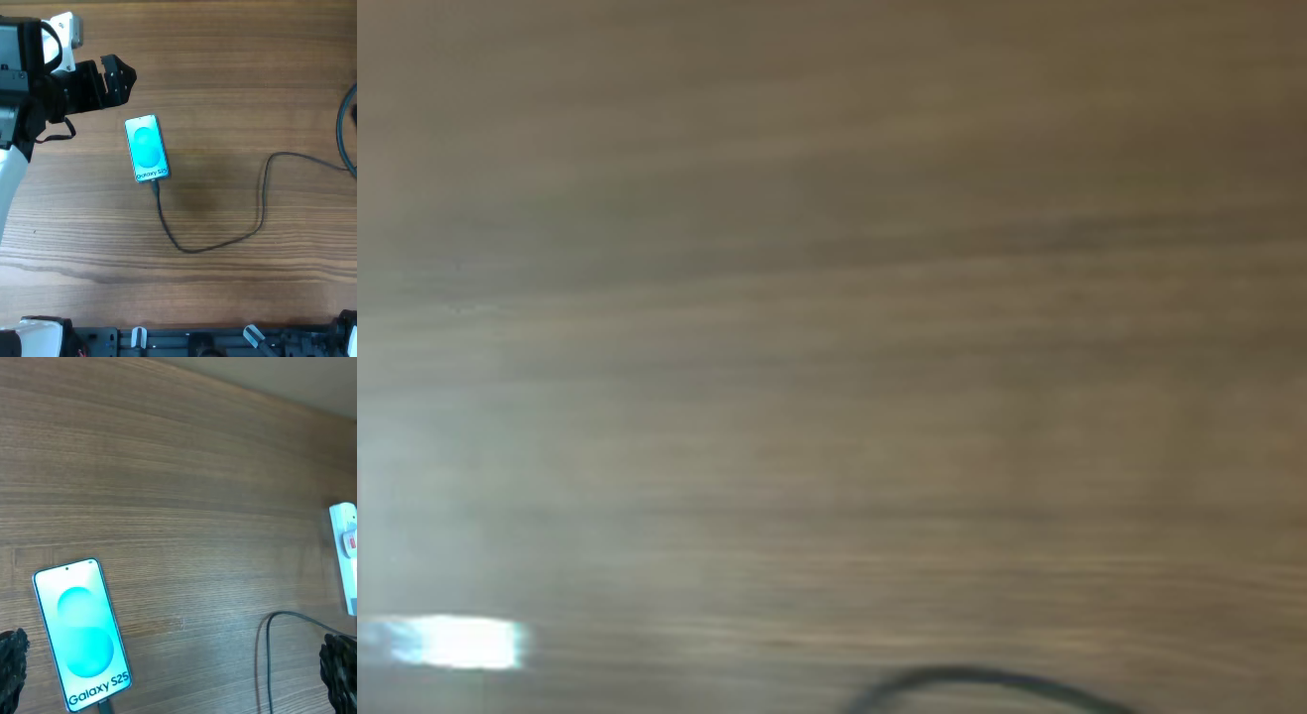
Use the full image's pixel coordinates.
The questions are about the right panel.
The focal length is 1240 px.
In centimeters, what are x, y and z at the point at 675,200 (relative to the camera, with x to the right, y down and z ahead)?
(-6.6, -6.5, 51.7)

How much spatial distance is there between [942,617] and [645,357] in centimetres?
16.1

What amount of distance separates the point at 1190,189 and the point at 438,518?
315mm

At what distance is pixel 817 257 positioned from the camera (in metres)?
0.48

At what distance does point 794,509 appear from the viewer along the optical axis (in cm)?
44.7

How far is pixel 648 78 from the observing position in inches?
21.59

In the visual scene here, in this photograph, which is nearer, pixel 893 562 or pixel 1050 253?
pixel 893 562

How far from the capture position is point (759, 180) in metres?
0.51

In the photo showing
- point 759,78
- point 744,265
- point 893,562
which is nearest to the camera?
point 893,562

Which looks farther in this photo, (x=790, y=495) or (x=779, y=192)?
(x=779, y=192)

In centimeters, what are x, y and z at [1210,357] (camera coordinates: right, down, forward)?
(12.6, 0.0, 42.4)

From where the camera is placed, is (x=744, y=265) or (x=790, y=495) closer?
(x=790, y=495)

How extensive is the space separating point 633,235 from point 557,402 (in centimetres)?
7.8

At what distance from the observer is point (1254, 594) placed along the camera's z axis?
1.282 feet

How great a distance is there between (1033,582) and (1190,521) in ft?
0.18

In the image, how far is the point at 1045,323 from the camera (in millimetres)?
447

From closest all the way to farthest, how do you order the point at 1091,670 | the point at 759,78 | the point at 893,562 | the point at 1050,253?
the point at 1091,670 → the point at 893,562 → the point at 1050,253 → the point at 759,78

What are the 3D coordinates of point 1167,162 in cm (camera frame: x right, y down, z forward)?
(12.0, -7.0, 45.7)

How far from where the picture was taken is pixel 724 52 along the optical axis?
54.1 cm

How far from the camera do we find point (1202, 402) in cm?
41.9

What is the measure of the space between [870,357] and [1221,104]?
0.511 feet

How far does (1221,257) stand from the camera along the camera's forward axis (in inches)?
17.22

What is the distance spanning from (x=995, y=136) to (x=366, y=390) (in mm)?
288
